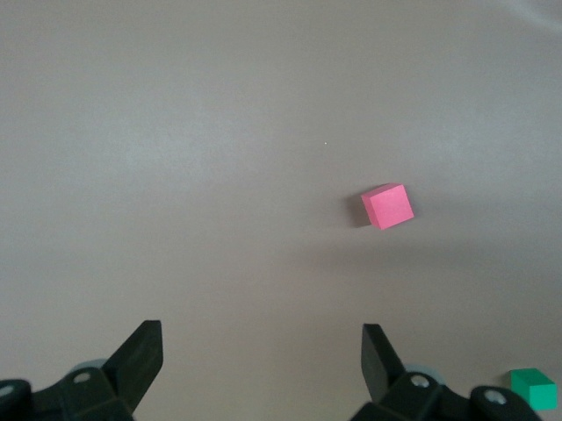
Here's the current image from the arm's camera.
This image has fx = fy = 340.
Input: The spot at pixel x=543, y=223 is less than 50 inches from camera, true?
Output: Yes
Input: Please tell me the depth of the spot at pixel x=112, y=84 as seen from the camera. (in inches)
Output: Around 23.3 inches
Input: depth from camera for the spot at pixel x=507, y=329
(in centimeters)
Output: Around 65.4 centimeters
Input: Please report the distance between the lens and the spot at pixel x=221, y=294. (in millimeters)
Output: Around 641 millimeters
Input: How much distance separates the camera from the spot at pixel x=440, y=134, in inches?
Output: Around 23.9 inches
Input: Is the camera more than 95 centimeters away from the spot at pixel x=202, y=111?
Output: No
